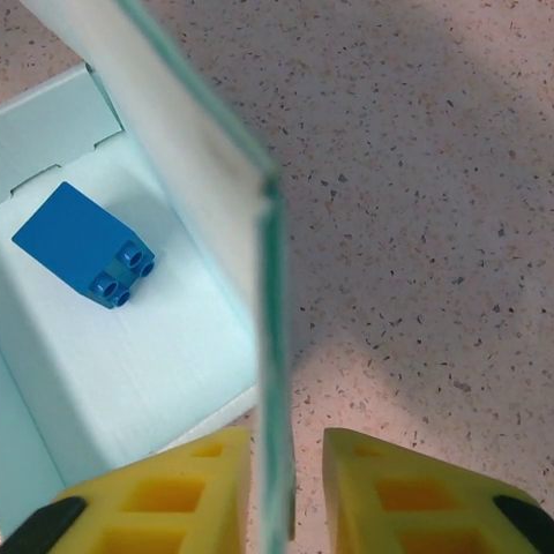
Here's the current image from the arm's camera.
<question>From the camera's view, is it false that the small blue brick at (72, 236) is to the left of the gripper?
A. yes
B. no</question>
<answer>B</answer>
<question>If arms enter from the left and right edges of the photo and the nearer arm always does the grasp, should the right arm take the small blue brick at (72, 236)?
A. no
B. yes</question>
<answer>A</answer>
